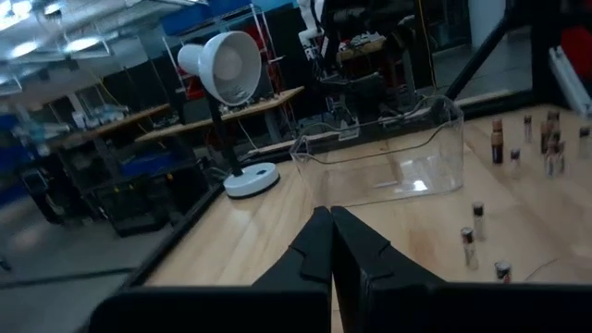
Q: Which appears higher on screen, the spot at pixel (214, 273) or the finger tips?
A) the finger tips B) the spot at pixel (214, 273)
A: A
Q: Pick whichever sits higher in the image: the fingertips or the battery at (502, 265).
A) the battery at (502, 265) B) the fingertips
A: B
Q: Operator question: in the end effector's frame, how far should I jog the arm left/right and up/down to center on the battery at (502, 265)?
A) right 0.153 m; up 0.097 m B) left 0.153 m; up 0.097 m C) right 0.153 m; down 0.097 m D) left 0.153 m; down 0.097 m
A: C
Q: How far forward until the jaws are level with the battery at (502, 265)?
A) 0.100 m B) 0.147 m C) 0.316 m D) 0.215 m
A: A
